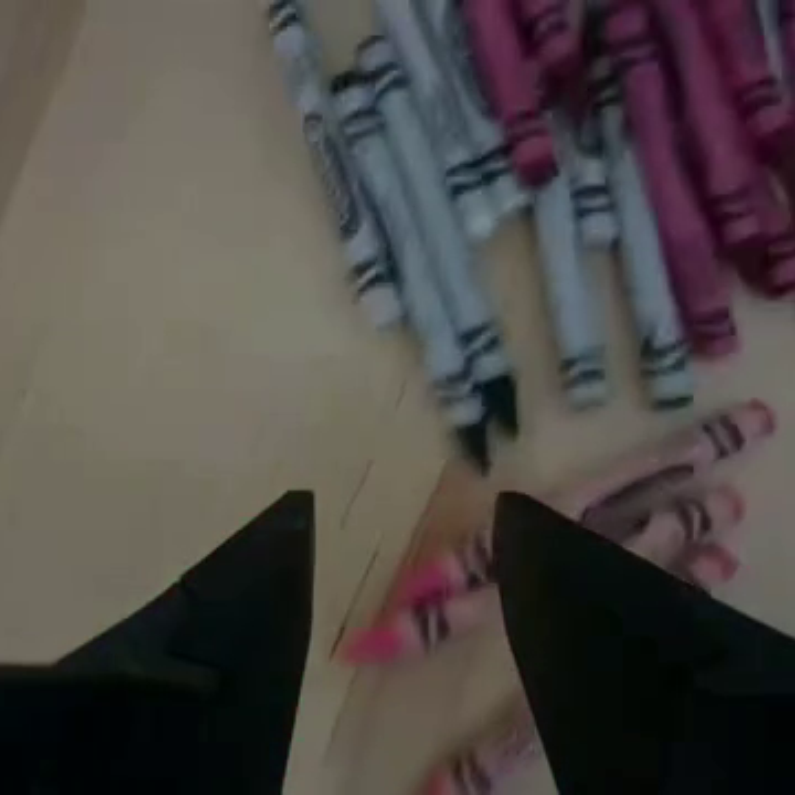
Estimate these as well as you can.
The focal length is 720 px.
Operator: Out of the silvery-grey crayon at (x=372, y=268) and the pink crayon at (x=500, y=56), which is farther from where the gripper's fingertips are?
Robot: pink crayon
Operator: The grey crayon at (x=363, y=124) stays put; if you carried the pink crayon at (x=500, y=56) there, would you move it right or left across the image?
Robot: left
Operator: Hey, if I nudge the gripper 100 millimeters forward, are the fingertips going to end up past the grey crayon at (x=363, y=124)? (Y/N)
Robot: Y
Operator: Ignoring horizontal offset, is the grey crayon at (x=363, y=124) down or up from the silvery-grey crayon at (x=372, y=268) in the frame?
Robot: up
